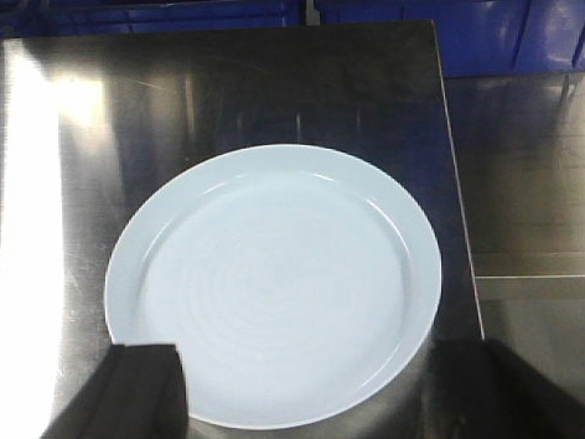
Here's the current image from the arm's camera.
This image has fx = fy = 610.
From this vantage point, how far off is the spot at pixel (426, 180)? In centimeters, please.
Roughly 39.5 cm.
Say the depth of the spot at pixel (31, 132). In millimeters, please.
Roughly 461 mm.
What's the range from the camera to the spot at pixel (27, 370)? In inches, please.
Roughly 13.1 in.
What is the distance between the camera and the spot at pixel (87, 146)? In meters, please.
Roughly 0.445 m.
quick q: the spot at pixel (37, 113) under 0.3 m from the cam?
No.
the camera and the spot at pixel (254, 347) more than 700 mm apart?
No.
